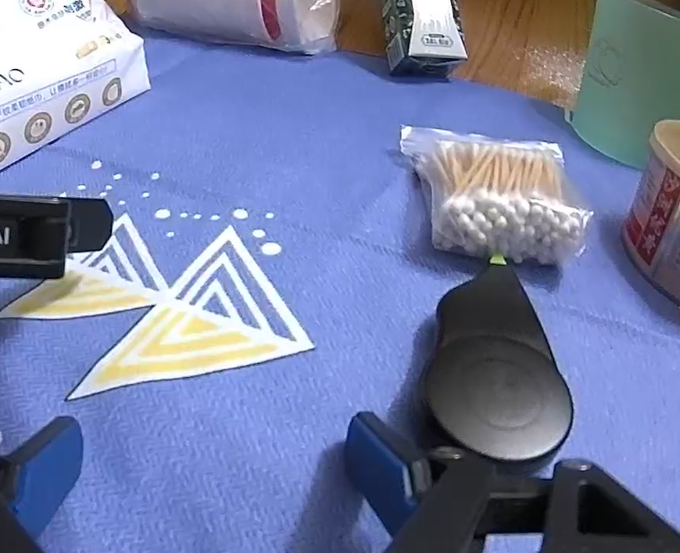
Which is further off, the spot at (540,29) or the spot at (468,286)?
spot at (540,29)
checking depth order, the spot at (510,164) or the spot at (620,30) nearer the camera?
spot at (510,164)
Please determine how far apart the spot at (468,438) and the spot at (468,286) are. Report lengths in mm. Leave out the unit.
63
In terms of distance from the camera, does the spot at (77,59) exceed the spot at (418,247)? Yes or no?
yes
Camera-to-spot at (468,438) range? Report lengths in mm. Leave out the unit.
148
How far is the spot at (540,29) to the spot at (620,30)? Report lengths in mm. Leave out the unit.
119
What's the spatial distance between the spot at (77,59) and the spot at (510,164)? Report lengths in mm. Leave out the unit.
218
